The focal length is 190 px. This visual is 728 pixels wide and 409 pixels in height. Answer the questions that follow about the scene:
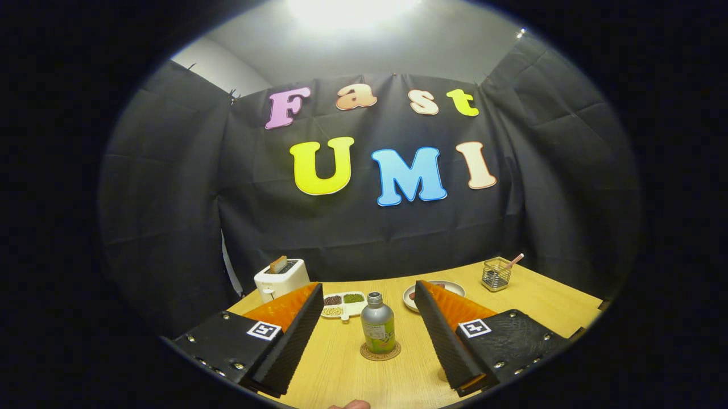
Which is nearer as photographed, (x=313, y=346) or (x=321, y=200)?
(x=313, y=346)

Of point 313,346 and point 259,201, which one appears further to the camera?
point 259,201

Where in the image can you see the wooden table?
[546, 307]

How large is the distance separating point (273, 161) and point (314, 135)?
0.245 m

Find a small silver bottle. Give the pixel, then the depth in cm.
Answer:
(377, 327), 25.6 cm

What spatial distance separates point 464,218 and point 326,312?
75.2 cm

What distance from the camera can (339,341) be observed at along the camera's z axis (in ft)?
1.080

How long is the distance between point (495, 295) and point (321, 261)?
0.702m

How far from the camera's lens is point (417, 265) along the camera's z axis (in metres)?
0.809

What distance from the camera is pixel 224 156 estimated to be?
75.4 centimetres

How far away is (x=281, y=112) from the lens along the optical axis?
2.610 ft

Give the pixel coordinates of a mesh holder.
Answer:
(496, 274)

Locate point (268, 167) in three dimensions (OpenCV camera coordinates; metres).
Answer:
(-0.486, -0.242, 0.775)

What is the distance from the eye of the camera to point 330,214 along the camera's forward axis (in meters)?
0.793

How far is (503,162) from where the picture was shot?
2.713ft

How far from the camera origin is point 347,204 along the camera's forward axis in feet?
2.619

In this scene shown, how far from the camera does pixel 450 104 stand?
84.6 cm

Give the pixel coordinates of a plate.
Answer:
(412, 294)

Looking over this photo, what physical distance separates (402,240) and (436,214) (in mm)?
208

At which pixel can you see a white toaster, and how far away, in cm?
[281, 278], 43.2 cm

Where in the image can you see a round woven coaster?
[381,358]

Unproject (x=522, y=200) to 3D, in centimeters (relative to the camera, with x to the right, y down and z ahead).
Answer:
(83.7, -7.0, 76.5)
